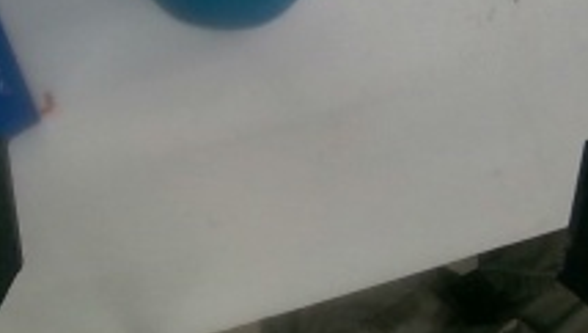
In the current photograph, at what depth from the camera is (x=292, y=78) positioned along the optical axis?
0.291 meters

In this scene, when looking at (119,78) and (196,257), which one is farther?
(196,257)

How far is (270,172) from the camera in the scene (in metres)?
0.304

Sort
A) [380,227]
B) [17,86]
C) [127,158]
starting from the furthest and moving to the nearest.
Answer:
[380,227], [127,158], [17,86]

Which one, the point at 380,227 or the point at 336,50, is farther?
the point at 380,227

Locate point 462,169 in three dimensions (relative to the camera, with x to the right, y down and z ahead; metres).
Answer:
(0.083, 0.001, 0.312)

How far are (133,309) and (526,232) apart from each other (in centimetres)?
20.9

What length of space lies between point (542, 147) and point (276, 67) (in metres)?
0.139

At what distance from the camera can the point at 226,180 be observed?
0.303 meters

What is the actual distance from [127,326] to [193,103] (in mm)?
128

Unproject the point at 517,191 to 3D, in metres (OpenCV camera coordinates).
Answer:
(0.112, 0.012, 0.317)

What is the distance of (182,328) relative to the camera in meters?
0.324

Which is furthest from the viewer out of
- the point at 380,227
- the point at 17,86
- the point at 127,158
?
the point at 380,227

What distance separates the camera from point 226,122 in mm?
294

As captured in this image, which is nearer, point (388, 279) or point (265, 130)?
point (265, 130)

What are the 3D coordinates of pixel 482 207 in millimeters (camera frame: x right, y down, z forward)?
(94, 20, 318)

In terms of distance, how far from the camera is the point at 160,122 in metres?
0.292

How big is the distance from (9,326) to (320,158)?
0.191 m

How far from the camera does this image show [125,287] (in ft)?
1.033

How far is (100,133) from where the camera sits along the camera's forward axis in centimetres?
29.0

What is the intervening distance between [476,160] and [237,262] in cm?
13.2

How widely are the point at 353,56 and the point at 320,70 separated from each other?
0.017 meters

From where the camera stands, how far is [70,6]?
27.2 centimetres
